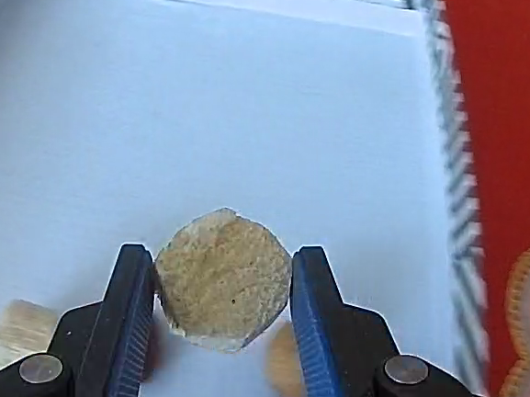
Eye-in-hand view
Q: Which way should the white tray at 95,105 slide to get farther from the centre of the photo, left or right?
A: left
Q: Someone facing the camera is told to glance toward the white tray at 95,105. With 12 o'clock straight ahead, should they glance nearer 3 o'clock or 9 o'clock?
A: 3 o'clock
